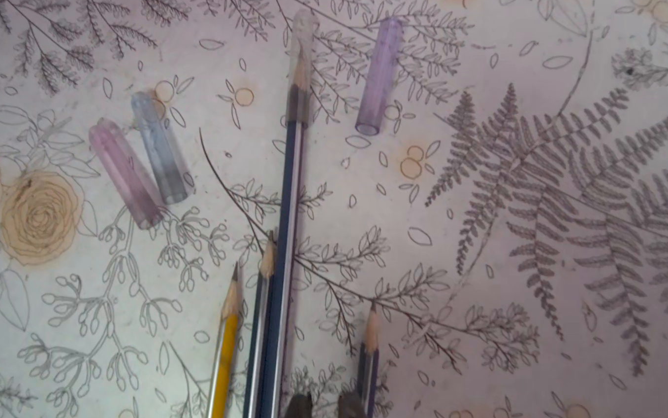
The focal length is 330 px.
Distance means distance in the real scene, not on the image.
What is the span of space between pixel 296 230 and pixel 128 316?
0.076 m

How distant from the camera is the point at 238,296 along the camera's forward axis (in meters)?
0.132

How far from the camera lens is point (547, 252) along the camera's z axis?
0.134 metres

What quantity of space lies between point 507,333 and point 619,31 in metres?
0.131

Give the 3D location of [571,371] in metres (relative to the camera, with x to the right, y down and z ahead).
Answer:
(0.089, 0.057, 0.125)

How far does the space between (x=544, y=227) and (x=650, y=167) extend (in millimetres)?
49

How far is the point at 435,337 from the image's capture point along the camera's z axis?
0.421 feet

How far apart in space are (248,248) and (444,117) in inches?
3.84

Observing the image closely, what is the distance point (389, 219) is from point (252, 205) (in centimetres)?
5.7

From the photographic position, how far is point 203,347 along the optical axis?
129 millimetres

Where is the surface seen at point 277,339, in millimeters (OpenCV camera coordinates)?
(-22, 48, 127)

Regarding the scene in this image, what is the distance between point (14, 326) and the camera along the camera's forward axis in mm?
132

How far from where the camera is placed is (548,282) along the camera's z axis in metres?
0.132

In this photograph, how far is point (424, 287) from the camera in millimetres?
132

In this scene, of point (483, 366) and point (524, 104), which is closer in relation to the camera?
point (483, 366)

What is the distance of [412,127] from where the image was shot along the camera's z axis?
145 millimetres

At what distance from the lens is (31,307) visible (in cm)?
13.3

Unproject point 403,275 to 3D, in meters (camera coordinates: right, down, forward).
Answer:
(0.028, 0.025, 0.133)

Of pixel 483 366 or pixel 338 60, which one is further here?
pixel 338 60

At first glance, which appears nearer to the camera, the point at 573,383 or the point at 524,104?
the point at 573,383

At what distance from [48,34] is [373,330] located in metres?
0.195
